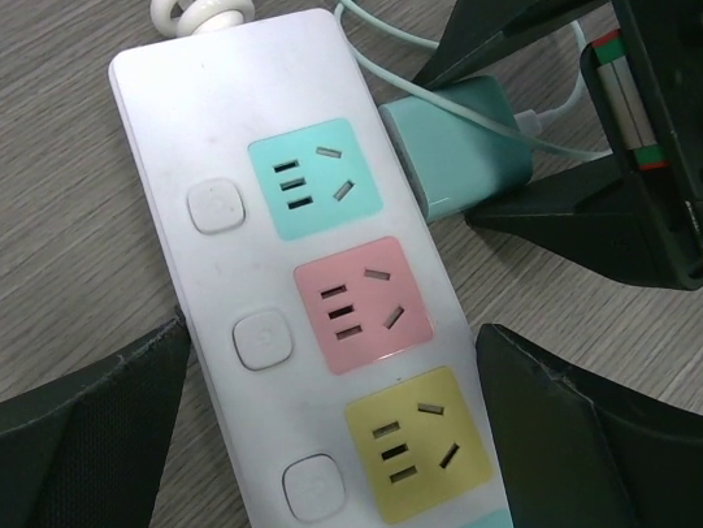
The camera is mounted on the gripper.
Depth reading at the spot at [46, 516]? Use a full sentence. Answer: The depth of the spot at [46, 516] is 2.9 inches.
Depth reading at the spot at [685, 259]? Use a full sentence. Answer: The depth of the spot at [685, 259] is 4.5 inches.
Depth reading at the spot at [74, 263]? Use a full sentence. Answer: The depth of the spot at [74, 263] is 6.7 inches.
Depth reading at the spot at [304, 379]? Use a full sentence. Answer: The depth of the spot at [304, 379] is 5.5 inches.
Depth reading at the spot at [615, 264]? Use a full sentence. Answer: The depth of the spot at [615, 264] is 5.2 inches.
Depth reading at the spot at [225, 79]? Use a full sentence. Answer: The depth of the spot at [225, 79] is 6.3 inches.
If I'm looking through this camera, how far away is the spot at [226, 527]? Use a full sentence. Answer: The range from the camera to the spot at [226, 527] is 6.1 inches.
